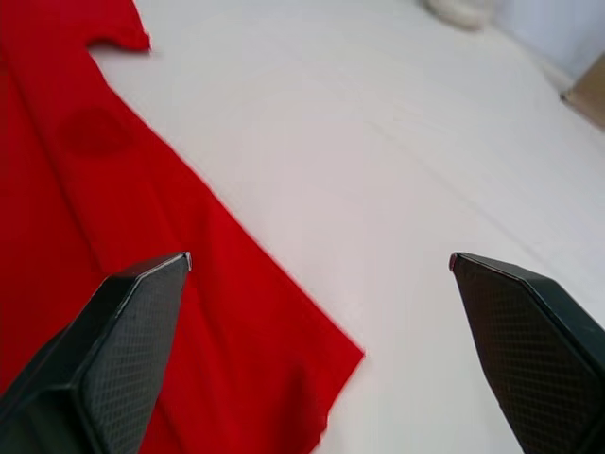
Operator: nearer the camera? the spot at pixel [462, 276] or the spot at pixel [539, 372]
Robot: the spot at pixel [539, 372]
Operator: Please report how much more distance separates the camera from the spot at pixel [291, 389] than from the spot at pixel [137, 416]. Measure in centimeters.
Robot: 9.0 cm
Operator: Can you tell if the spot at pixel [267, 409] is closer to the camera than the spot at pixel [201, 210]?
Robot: yes
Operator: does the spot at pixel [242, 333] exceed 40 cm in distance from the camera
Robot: no
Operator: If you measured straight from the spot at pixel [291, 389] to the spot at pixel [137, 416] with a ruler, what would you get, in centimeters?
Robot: 10.0 cm
